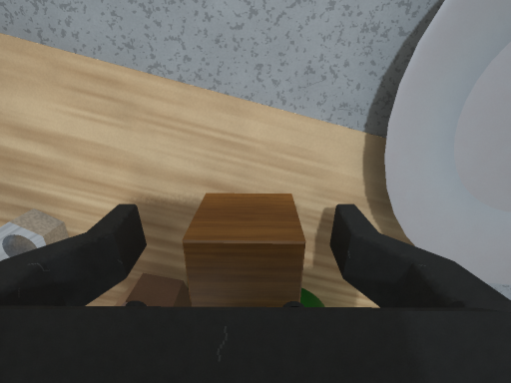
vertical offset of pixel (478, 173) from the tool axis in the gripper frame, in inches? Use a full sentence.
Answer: To bring the jaws onto pixel (478, 173) vertically in the wrist view, the gripper should travel 0.9 inches up.
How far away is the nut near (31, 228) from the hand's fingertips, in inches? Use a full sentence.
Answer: From the end effector fingertips to the nut near (31, 228) it is 3.7 inches.
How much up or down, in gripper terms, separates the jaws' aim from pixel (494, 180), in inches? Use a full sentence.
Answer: Looking through the wrist camera, the vertical separation between the gripper's forward line and pixel (494, 180) is 0.8 inches up.
